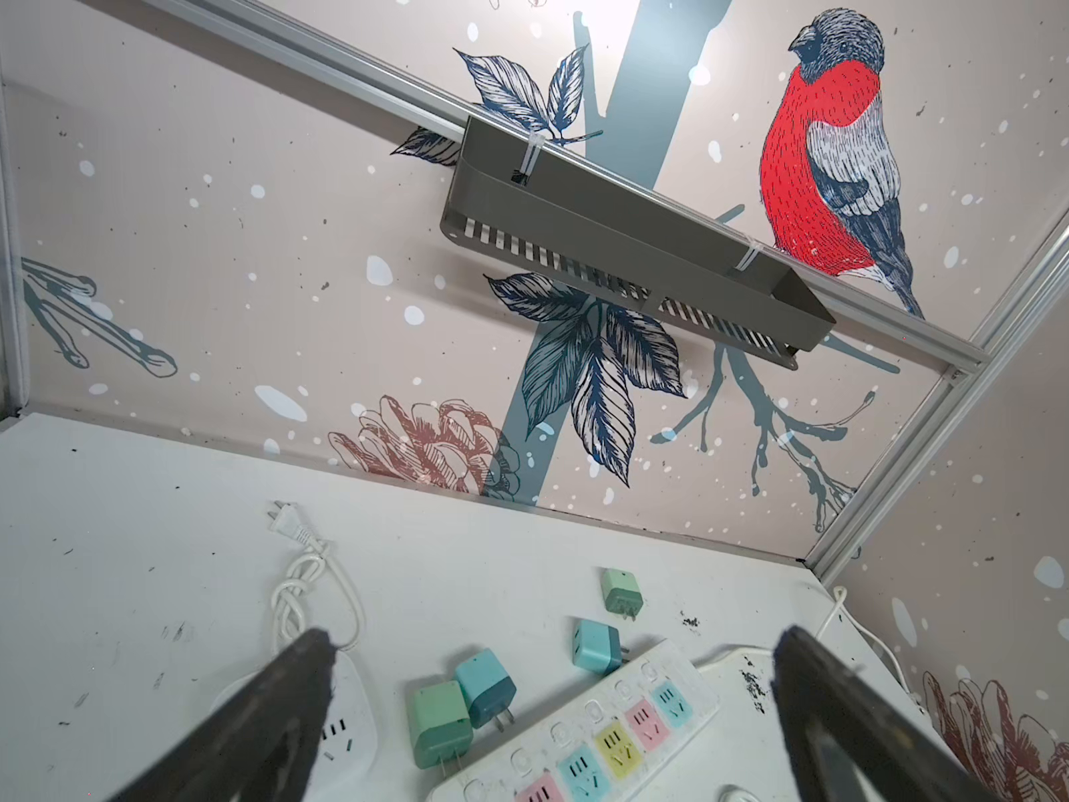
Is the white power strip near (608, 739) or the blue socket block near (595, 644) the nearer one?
The white power strip sits closer.

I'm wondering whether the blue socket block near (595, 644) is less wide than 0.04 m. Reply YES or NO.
NO

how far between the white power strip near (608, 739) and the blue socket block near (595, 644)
~0.088 m

